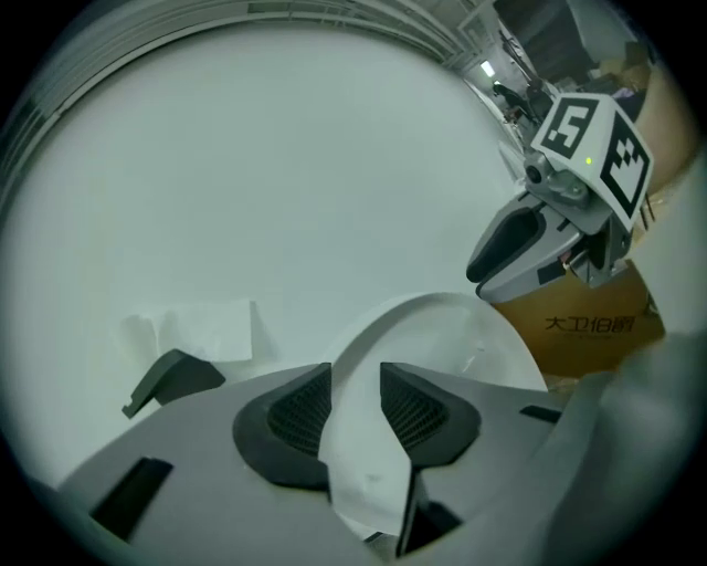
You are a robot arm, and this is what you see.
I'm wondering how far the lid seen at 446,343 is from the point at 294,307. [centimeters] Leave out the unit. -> 26.1
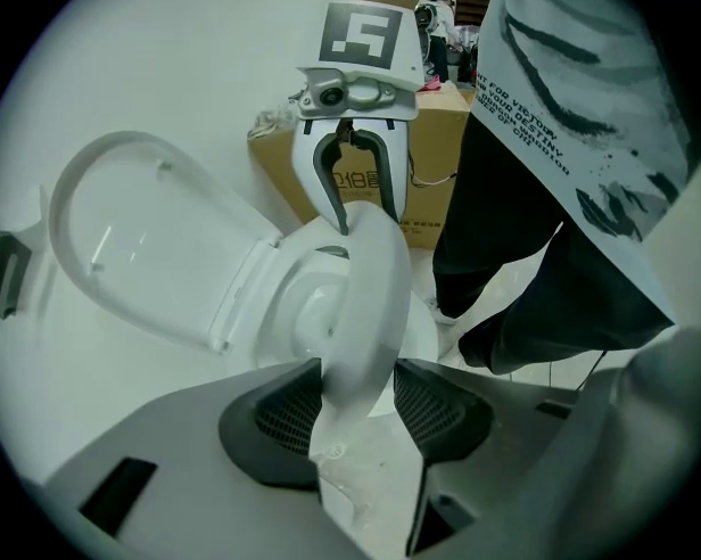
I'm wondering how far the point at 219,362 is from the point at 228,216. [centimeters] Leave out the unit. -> 37.9
